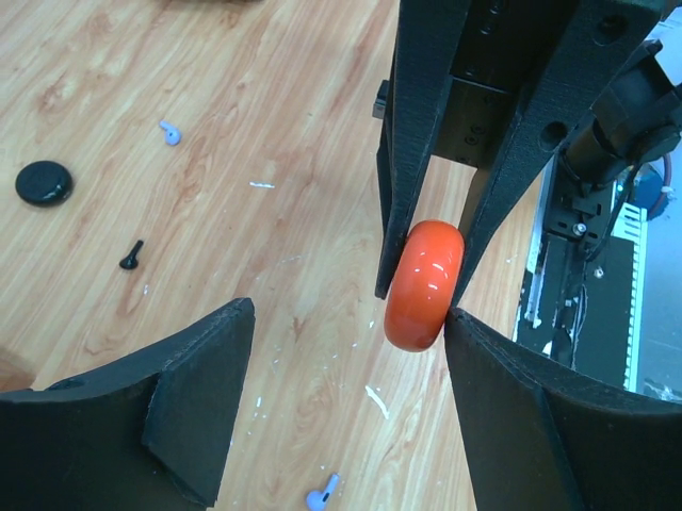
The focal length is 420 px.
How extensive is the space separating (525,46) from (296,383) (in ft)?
1.054

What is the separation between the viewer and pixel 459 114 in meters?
0.173

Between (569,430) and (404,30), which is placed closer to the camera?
(569,430)

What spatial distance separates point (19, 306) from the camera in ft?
1.239

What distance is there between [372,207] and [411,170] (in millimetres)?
300

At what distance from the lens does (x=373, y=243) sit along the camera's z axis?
1.423ft

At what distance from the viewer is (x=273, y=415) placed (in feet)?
1.203

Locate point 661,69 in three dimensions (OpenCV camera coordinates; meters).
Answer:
(0.266, -0.161, 0.349)

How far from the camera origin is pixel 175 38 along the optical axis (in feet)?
1.649

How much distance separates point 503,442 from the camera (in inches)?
3.49

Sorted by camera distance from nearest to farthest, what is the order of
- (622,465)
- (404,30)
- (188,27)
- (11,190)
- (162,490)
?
(622,465), (162,490), (404,30), (11,190), (188,27)

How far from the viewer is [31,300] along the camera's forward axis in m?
0.380

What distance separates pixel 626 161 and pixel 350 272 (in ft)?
0.978

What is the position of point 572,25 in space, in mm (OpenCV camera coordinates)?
(63, -65, 114)

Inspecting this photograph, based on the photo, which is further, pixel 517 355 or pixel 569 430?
pixel 517 355

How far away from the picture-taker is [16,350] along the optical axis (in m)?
0.364

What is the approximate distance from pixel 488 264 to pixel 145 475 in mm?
409

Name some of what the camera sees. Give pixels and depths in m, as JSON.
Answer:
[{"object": "lavender earbud", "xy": [171, 132], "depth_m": 0.449}]
